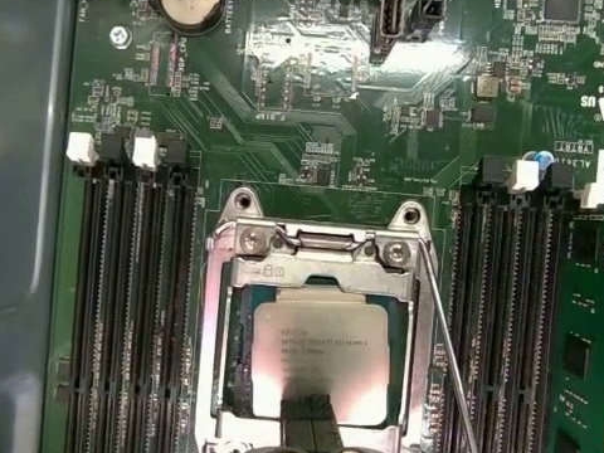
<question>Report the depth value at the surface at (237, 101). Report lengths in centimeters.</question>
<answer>16.6 centimeters</answer>
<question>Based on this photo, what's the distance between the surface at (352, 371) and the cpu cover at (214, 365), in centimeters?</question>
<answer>4.5 centimeters</answer>
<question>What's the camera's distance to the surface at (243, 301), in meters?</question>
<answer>0.163 meters</answer>
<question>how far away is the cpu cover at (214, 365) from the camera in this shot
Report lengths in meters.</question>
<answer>0.165 meters</answer>
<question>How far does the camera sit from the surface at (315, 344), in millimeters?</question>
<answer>159 millimeters</answer>
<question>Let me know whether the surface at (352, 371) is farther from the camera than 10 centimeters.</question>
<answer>Yes</answer>
